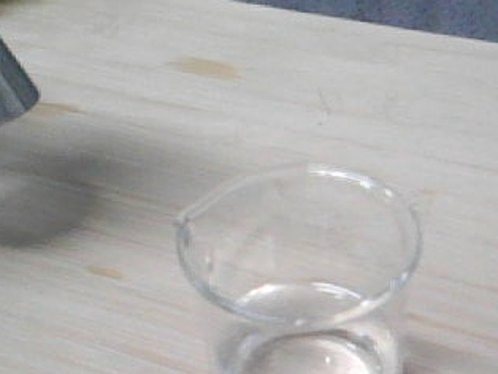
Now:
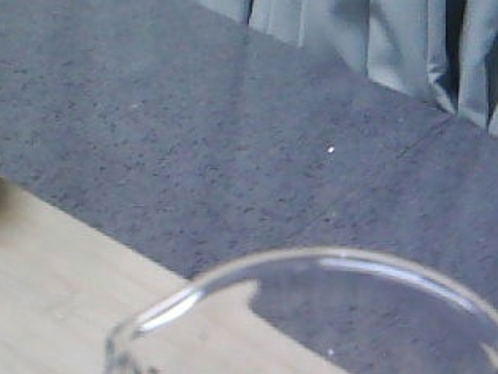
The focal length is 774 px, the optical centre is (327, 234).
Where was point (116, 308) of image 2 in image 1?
[152, 21]
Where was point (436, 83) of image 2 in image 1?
out of view
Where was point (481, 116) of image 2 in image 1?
out of view
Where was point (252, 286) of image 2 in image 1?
moved
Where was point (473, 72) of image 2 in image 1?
out of view
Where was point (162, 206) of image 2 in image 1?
out of view
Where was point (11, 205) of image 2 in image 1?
out of view
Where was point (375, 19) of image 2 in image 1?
out of view
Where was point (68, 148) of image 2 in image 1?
out of view
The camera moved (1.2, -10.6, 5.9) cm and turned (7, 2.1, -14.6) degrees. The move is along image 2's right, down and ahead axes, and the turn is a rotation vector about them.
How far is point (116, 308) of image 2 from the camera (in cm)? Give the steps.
Match in image 1: (152, 21)
Lens distortion: small
Without the rotation = (152, 21) rotated by (-7, -2.1, 14.6) degrees = (174, 78)
Parallax in y = 78 − 308 = -230 px
Pixels from centre = 78 − 234 = -156 px
Depth = (focal length × move down − pixels from centre × move ahead) / parallax = (774 × (-10.6) − (-156) × 5.9) / (-230) = (-8204.4 − (-920.4)) / (-230) = -7284 / (-230) = 31.7 cm
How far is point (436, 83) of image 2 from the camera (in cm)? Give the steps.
Match in image 1: out of view, so can't triangulate
Depth ≈ 61.0 cm
